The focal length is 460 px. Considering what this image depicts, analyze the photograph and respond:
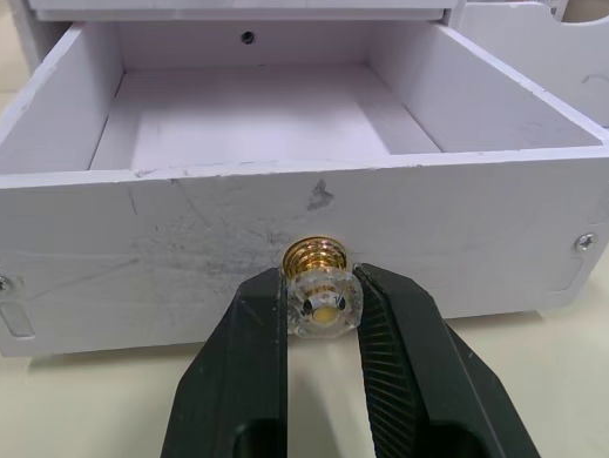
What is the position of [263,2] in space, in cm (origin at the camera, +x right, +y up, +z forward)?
(-1.4, 7.8, 15.8)

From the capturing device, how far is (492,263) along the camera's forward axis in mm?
110

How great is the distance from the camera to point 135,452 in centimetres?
9.7

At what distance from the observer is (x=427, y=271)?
10.7 centimetres

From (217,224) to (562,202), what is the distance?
7.4 cm

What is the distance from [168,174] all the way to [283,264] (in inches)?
1.21

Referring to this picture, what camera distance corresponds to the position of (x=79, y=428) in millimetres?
102

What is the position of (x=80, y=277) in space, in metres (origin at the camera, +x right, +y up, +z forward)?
(-0.046, -0.010, 0.093)

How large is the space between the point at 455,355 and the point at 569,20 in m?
0.202

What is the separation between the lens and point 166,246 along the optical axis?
0.091 metres

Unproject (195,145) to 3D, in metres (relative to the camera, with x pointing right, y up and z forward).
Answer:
(-0.043, 0.033, 0.181)

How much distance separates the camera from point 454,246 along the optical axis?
10.4 cm

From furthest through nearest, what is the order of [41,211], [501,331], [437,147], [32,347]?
1. [437,147]
2. [501,331]
3. [32,347]
4. [41,211]

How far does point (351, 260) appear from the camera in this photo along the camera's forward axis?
0.333 ft

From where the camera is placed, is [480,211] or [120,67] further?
[120,67]

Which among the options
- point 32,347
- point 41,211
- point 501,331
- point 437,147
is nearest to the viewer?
point 41,211

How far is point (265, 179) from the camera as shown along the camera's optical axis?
0.085 meters

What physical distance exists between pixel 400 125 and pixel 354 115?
2.1 cm

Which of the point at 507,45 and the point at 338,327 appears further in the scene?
the point at 507,45

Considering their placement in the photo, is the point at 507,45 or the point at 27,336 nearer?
the point at 27,336

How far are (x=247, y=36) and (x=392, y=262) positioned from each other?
0.181 metres

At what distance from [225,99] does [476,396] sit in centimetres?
18.3

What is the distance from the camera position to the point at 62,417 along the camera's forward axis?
10.3cm
